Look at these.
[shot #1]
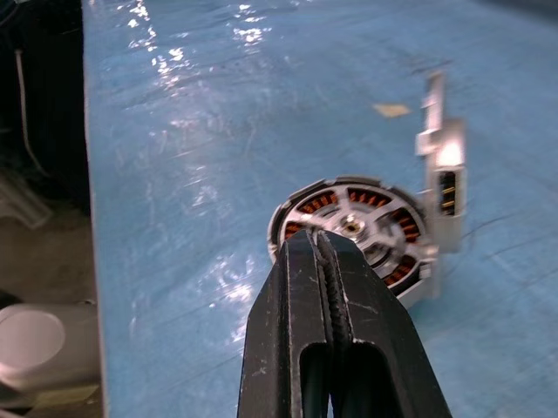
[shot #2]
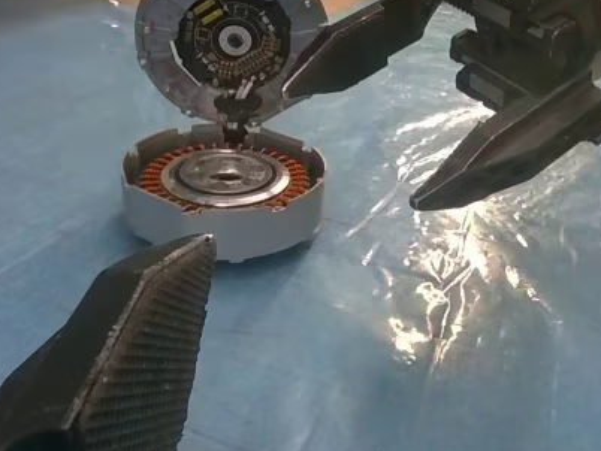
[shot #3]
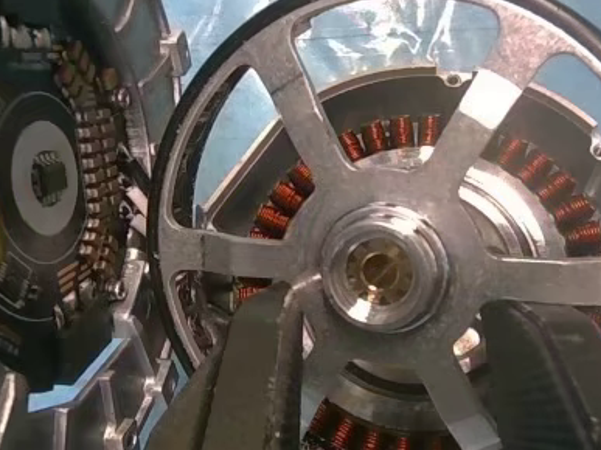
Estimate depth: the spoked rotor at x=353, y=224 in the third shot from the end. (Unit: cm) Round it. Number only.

18

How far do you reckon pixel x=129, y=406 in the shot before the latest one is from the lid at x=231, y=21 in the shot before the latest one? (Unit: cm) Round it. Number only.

24

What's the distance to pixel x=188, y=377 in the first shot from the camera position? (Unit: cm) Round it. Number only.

18

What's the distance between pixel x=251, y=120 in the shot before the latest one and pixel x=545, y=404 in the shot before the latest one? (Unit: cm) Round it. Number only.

19

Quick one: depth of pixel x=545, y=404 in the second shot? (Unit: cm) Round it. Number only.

20

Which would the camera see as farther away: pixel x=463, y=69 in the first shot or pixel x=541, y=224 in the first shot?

pixel x=463, y=69 in the first shot

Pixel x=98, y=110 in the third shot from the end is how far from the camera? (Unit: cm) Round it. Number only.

39

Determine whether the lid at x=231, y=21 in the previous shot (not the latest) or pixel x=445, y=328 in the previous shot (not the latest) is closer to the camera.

pixel x=445, y=328 in the previous shot (not the latest)

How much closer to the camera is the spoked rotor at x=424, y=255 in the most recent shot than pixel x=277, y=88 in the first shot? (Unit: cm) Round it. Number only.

29

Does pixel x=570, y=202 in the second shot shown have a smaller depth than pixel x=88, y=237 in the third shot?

nope

